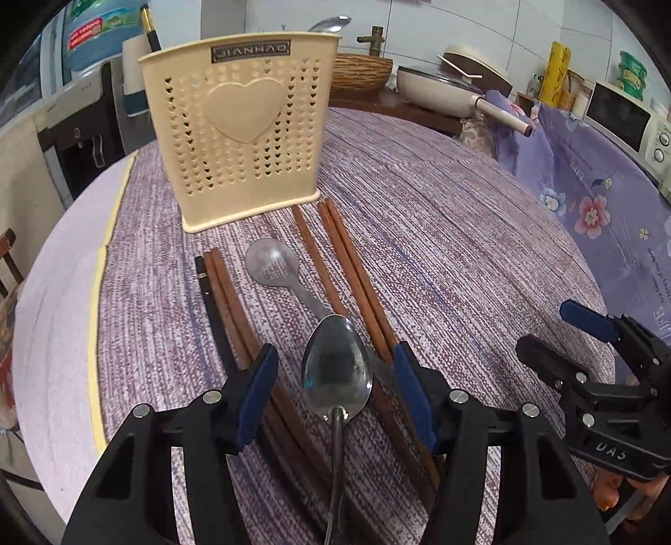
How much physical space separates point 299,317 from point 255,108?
146 mm

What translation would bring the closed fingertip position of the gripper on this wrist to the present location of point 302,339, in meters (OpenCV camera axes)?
(-0.019, -0.001, 0.015)

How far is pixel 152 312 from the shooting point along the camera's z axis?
0.142 meters

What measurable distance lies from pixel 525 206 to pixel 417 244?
0.807ft

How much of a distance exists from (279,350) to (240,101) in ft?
0.532

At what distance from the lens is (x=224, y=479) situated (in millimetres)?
42

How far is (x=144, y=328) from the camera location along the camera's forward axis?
134 millimetres

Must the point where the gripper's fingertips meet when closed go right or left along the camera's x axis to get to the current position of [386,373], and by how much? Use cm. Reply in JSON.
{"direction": "right", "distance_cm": 2.8}

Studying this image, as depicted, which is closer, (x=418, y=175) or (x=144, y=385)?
(x=144, y=385)

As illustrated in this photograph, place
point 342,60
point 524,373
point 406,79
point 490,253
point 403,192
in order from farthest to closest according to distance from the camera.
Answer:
point 406,79 > point 342,60 > point 403,192 > point 490,253 > point 524,373

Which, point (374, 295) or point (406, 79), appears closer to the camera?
point (374, 295)

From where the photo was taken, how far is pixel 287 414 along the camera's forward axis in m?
0.117

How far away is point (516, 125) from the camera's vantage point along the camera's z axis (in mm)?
455

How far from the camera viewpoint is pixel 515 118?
0.450 metres

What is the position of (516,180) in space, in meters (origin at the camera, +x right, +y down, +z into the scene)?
(0.329, -0.184, 0.360)

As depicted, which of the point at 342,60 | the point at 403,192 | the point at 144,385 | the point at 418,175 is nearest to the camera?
the point at 144,385

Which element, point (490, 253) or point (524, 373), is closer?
point (524, 373)

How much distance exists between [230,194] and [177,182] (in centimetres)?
4.7

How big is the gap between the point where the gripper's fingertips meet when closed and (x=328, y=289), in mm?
48

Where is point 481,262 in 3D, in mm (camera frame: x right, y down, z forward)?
(129, -17, 203)

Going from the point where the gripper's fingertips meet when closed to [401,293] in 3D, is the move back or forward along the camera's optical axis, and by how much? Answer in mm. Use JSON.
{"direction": "forward", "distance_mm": 42}

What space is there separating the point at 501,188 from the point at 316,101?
31.6cm

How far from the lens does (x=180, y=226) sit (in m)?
0.198

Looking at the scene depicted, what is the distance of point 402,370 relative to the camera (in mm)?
100

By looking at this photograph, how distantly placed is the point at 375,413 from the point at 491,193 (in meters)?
0.323

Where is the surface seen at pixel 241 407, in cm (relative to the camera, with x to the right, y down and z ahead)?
(-2.9, 3.9, 6.9)

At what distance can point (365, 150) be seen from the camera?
324 mm
